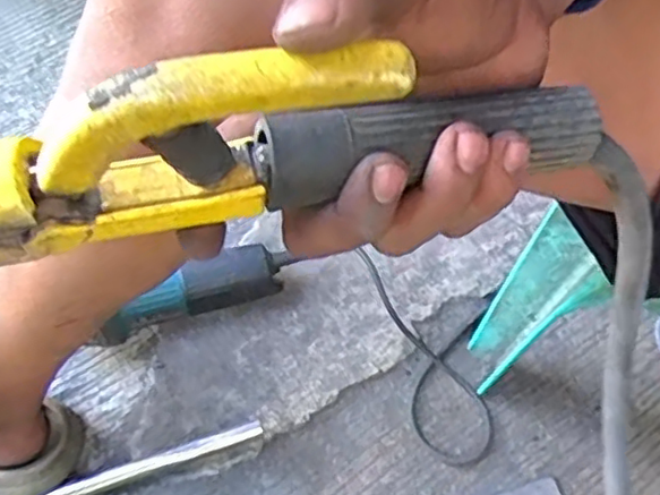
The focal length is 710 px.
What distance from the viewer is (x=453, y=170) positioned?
0.778 feet

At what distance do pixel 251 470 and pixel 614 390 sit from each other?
0.381 metres

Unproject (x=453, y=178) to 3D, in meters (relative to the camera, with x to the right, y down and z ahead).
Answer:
(0.040, -0.023, 0.238)

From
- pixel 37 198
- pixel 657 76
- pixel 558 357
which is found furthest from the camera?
pixel 558 357

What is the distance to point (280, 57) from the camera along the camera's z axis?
7.21 inches

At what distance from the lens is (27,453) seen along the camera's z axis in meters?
0.622

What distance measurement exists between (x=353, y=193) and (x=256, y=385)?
49.6cm

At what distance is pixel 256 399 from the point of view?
68.9 cm

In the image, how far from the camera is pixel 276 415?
0.679 m

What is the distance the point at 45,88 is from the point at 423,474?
689 mm

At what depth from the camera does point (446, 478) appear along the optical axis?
66.0 centimetres

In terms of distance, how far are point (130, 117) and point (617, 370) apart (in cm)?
29.2

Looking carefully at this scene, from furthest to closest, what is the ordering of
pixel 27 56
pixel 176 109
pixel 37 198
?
1. pixel 27 56
2. pixel 37 198
3. pixel 176 109

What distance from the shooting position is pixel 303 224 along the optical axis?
251 millimetres

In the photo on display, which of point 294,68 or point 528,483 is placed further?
point 528,483

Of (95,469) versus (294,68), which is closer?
(294,68)

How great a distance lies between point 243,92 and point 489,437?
0.574 metres

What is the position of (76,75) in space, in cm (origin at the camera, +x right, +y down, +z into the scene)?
(-13.4, -9.1, 36.4)

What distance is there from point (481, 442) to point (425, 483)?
0.068 m

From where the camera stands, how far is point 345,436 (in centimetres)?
67.8

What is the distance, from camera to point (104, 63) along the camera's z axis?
0.341 meters

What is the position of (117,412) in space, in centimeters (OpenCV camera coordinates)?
(-21.1, 16.4, 68.4)

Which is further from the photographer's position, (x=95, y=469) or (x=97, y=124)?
(x=95, y=469)
